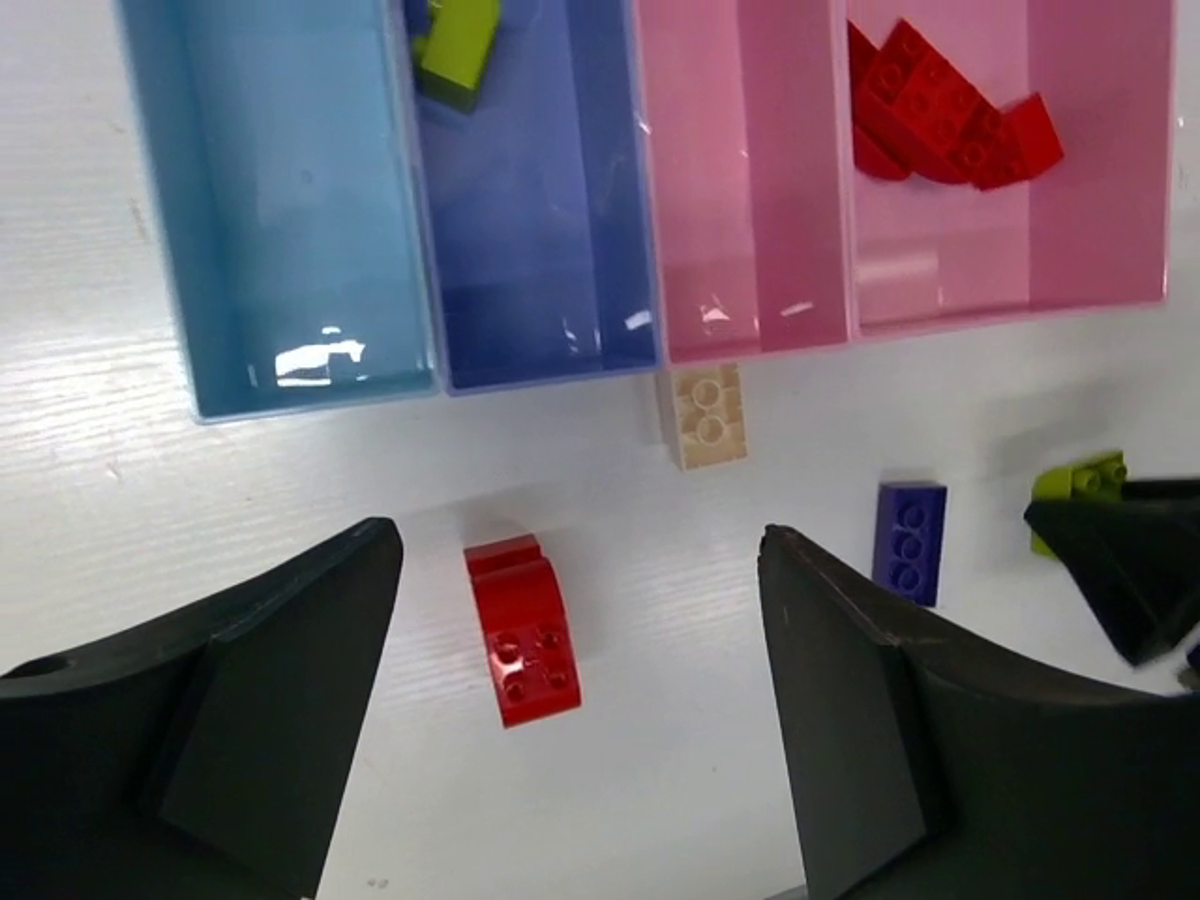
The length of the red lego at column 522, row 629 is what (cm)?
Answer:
7.8 cm.
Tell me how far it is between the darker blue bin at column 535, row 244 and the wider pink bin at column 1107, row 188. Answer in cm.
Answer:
Best guess: 25.1 cm.
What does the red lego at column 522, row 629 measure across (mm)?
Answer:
I'd put it at 32 mm.
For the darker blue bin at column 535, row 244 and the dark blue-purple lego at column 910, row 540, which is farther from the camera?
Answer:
The dark blue-purple lego sits farther back.
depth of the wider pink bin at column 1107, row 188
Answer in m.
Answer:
Maybe 0.319 m.
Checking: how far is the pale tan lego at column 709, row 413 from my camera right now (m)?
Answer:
It's about 0.317 m away.
